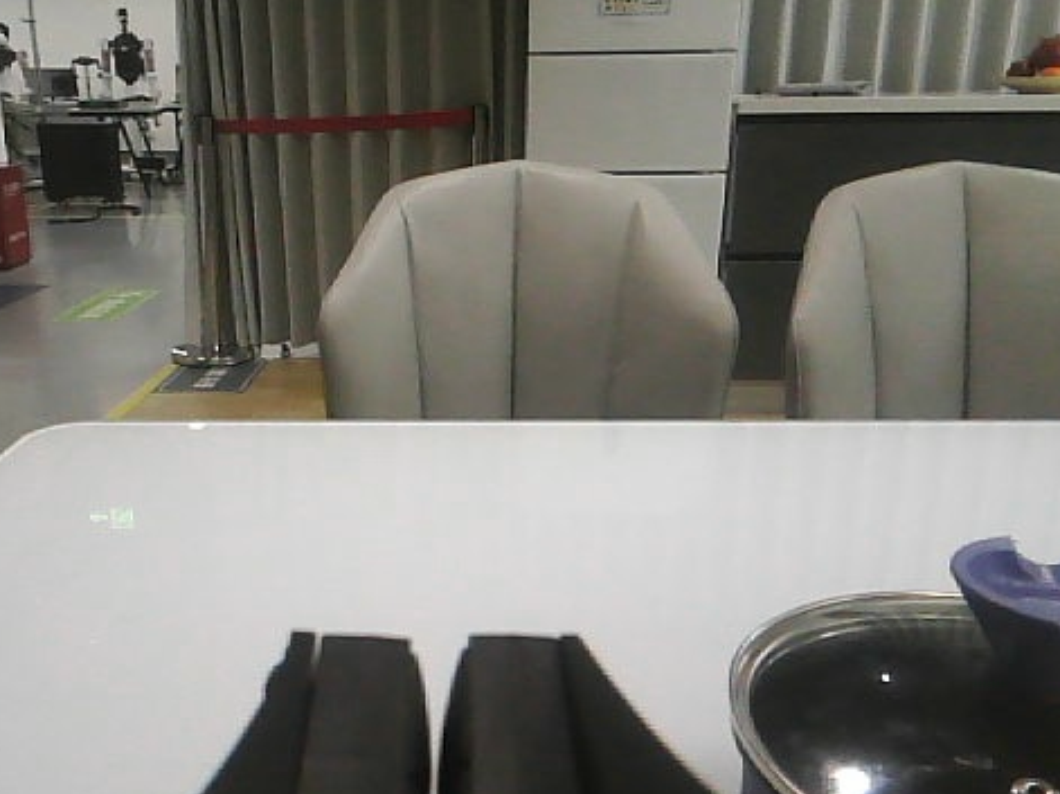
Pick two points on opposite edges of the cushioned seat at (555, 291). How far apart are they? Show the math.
Real span ~ 44.5 cm
Endpoints: (329, 291), (723, 291)
Span in pixels = 723 - 329 = 394 px
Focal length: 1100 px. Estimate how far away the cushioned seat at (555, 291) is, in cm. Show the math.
Depth = focal length * real span / span in pixels = 1100 * 44.5 / 394 = 124.2 cm
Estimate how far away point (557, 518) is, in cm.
71.7
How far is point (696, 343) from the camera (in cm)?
124.4
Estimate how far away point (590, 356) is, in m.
1.324
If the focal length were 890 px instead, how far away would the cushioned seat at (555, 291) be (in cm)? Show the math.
Depth = focal length * real span / span in pixels = 890 * 44.5 / 394 = 100.5 cm
